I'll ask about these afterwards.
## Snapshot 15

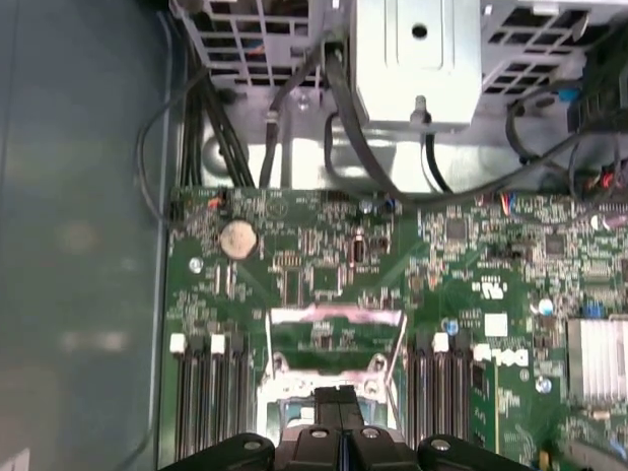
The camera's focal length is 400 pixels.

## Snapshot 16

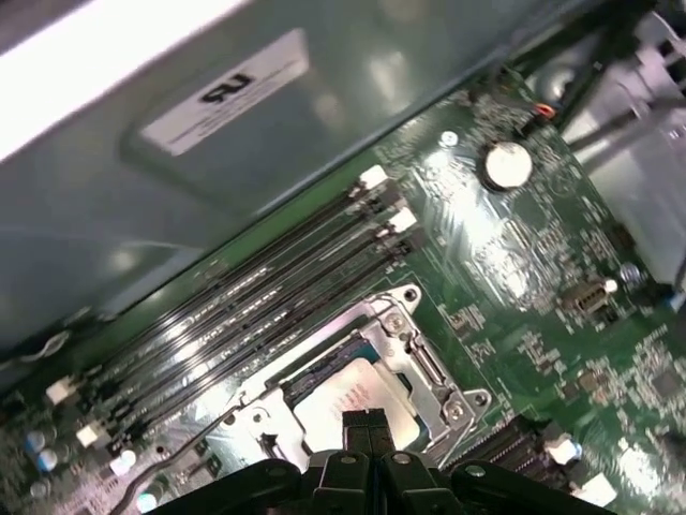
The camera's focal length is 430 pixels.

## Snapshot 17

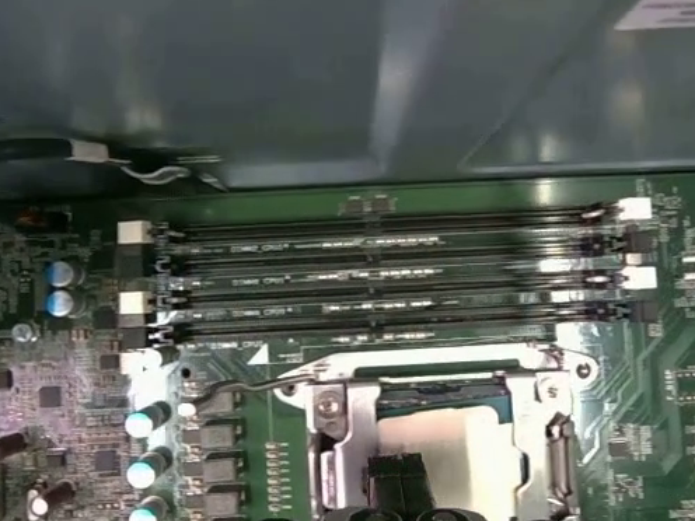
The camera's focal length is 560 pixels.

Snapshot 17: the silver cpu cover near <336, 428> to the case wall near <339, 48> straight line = 120 millimeters
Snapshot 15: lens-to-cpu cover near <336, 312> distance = 222 millimeters
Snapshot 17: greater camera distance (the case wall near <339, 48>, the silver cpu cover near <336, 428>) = The silver cpu cover
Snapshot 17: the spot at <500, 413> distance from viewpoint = 169 millimeters
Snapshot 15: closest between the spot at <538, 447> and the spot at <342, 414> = The spot at <342, 414>
